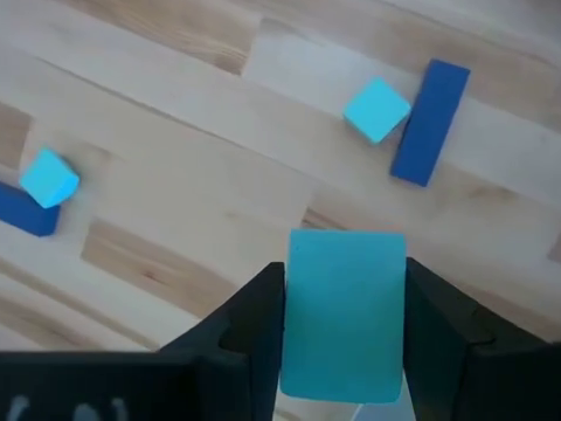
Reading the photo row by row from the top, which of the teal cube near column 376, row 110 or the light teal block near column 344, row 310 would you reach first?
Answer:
the teal cube
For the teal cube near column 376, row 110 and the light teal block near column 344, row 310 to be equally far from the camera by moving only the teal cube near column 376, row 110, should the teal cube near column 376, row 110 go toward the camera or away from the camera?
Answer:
toward the camera
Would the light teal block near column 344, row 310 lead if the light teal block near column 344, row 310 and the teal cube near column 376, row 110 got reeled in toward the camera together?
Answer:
yes
